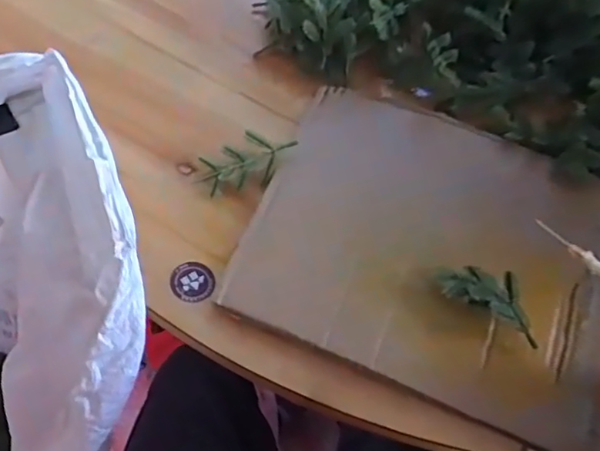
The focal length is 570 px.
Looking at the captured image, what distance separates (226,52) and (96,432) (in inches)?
14.97

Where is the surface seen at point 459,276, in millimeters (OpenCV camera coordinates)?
(117, 40, 450)

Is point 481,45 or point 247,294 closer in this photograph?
point 247,294

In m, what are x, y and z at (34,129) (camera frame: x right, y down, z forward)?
(-0.227, -0.081, 0.465)

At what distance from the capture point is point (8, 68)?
43.4 cm

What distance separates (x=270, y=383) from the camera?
41.0 centimetres

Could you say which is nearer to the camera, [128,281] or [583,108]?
[128,281]

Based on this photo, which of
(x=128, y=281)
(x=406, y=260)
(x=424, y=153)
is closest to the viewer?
(x=128, y=281)

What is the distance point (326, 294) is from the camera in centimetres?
43.1

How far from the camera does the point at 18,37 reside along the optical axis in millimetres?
530

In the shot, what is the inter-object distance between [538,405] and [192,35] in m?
0.456

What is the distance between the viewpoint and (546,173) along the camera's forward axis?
0.541 meters

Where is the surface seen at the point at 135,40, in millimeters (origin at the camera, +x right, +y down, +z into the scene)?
(-162, -179, 554)

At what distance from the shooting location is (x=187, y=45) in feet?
1.898

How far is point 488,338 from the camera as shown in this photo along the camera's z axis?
44.2 centimetres

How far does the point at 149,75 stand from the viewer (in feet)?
1.762

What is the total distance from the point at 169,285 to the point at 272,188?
0.119 metres

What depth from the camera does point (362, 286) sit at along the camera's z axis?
443 mm

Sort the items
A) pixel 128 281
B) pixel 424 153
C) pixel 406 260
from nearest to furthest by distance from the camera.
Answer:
1. pixel 128 281
2. pixel 406 260
3. pixel 424 153

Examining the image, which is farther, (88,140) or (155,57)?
(155,57)

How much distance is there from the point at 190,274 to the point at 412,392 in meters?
0.185

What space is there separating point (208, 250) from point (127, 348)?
101mm

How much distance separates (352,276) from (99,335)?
7.71 inches
